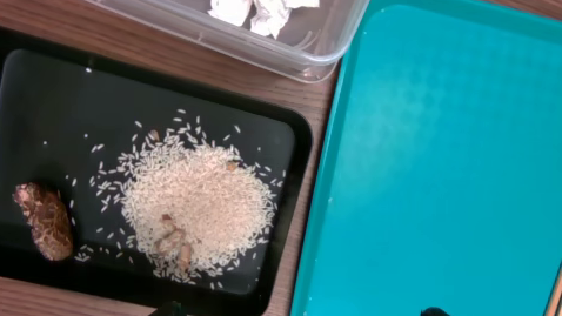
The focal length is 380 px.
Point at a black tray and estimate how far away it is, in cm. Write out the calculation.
Location: (38, 93)
Edge pixels: (83, 291), (139, 68)
Apparent size = sqrt((139 - 83)**2 + (291 - 68)**2) = 230 px
True size ~ 19.8 cm
Depth = focal length * true size / apparent size = 380 * 19.8 / 230 = 32.7 cm
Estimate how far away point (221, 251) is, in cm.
34.8
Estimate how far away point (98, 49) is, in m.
0.32
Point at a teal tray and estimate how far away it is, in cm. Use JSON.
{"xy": [493, 103], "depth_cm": 36.4}
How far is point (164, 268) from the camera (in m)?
0.34
